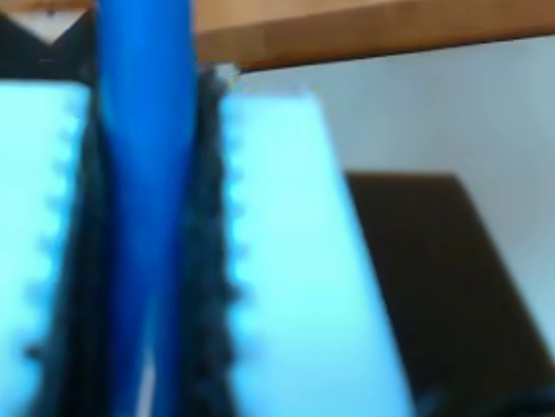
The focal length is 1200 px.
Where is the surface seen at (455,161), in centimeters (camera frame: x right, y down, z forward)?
(29.8, -8.1, 205.7)

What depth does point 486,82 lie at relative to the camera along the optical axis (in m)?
2.125

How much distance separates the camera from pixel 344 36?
216.0 centimetres

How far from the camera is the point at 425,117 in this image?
6.926 ft

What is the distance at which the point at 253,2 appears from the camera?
0.788 metres

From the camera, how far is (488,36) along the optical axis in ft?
7.077

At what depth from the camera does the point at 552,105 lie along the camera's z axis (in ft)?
6.818

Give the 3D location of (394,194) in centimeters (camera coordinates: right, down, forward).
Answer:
(0.9, -0.1, 9.4)

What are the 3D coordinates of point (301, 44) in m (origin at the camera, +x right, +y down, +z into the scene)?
(0.044, -0.297, 2.177)

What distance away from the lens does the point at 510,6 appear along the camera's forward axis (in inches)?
82.47

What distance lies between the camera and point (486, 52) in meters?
2.156

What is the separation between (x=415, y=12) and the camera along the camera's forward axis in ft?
6.920
